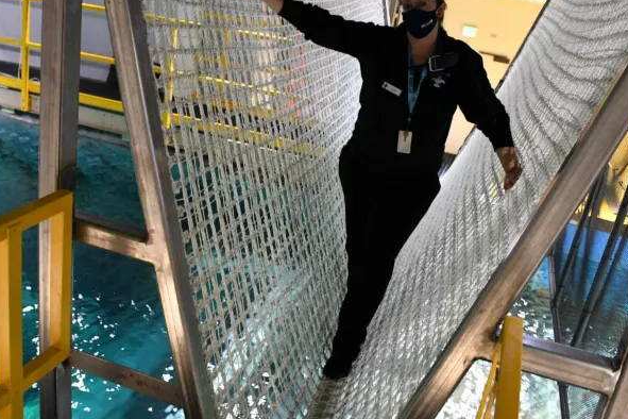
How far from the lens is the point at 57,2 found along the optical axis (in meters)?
1.27

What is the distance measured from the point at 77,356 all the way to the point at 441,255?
63.2 inches

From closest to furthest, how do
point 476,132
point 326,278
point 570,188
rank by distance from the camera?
1. point 570,188
2. point 326,278
3. point 476,132

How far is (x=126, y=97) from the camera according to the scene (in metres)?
1.24

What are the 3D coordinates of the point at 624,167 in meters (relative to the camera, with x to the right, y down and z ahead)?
(1.80, -0.24, 3.42)

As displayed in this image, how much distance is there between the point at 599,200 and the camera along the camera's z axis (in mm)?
3604

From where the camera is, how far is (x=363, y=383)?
7.19 feet

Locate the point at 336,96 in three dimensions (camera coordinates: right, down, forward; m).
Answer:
(0.12, -0.63, 3.24)

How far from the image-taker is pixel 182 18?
1.52 m

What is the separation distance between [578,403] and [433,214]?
4.99 ft

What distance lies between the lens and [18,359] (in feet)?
4.39

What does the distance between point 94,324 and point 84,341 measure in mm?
163

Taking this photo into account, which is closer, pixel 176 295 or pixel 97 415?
pixel 176 295

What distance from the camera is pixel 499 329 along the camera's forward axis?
133cm

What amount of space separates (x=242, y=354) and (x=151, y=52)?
3.02 ft

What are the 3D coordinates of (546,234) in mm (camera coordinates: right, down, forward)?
(493, 52, 1249)

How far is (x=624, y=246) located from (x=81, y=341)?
2.82 m

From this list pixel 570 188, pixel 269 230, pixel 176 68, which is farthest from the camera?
pixel 269 230

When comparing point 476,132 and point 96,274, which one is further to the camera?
point 476,132

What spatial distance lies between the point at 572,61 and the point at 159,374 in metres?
2.48

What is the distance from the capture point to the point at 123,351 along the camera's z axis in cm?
320

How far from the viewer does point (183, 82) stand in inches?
59.7
